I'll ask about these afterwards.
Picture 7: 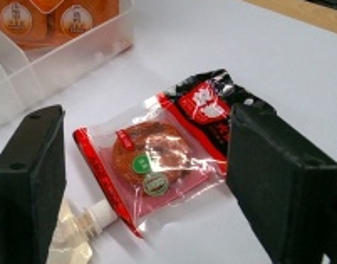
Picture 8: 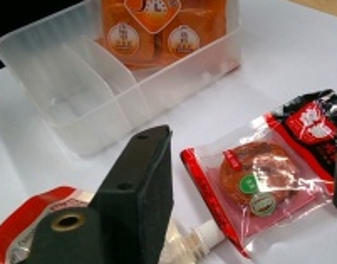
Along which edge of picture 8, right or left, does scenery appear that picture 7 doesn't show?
left
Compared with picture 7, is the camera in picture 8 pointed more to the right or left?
left
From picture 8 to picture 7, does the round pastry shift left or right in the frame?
left
